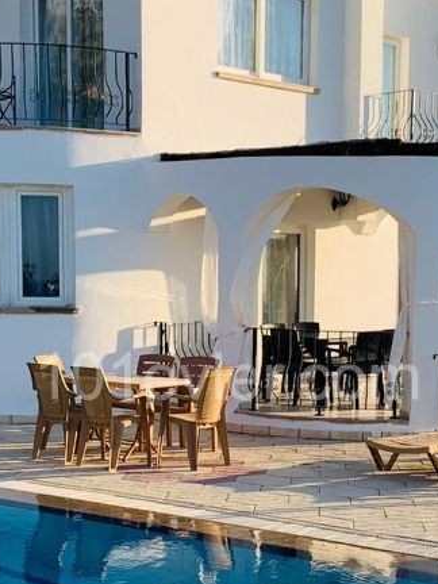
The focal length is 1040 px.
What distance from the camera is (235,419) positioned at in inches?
585

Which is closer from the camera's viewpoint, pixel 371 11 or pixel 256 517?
pixel 256 517

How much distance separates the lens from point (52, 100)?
16.9m

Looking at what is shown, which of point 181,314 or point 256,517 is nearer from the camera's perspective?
point 256,517

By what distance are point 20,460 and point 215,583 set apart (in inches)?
203

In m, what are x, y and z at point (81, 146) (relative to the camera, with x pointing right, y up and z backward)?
(-1.97, 2.07, -15.19)

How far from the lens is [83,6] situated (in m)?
16.9

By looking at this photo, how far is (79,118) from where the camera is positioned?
16.7m

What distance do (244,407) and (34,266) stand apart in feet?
12.2

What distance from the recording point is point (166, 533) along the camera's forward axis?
9.25 m

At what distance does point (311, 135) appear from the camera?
17.8 m

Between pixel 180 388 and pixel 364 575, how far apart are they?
609 cm

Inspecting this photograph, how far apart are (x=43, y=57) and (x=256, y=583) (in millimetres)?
11751

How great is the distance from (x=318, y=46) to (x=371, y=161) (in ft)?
15.1

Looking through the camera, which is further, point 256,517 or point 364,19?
point 364,19

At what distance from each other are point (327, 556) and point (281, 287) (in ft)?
35.7

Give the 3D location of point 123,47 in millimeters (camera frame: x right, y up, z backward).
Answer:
(-1409, 3581, -15740)

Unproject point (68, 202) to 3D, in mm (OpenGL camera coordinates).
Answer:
(-2189, 1287, -15266)

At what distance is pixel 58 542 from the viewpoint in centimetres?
912

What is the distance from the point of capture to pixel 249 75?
16847 mm

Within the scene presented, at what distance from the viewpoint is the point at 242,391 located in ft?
50.1
